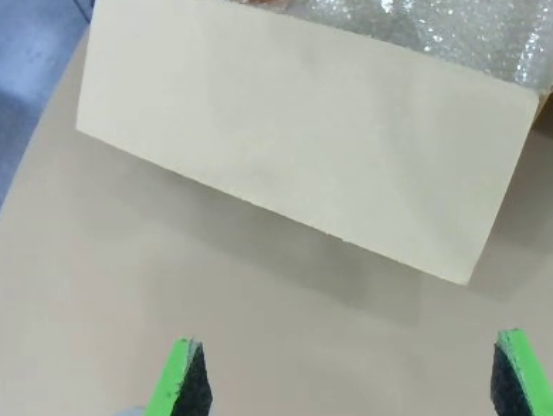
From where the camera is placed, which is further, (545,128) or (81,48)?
(81,48)

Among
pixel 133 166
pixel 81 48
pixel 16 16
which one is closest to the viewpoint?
pixel 133 166

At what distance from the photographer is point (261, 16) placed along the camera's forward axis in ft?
1.083

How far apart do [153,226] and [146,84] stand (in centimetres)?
12.2

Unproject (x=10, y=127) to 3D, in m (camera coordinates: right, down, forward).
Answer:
(-1.007, -0.296, 1.745)

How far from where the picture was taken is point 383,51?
0.990 ft

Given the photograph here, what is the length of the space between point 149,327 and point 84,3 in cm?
172.4

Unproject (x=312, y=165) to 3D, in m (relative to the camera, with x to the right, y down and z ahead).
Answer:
(0.023, -0.028, 0.336)

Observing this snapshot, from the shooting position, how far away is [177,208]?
0.429 meters

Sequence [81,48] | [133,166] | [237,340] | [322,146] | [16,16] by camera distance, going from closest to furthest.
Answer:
[322,146] → [237,340] → [133,166] → [81,48] → [16,16]

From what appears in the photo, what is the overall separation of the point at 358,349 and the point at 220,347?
0.109 meters

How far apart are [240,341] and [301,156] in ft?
0.510

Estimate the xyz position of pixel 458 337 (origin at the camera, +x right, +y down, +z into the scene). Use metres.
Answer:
(0.131, 0.095, 0.350)

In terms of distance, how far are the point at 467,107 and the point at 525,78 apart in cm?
10.6

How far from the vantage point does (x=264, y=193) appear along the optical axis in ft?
1.163

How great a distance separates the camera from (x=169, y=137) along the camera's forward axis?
37.7cm

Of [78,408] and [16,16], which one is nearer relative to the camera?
[78,408]

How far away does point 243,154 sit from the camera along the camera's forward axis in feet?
1.164

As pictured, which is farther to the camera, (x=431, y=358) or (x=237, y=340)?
(x=237, y=340)

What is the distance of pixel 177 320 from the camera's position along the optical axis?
41.1 centimetres

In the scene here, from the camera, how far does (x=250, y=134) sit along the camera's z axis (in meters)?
0.349

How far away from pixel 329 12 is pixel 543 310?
0.978ft

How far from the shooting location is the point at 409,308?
1.193ft
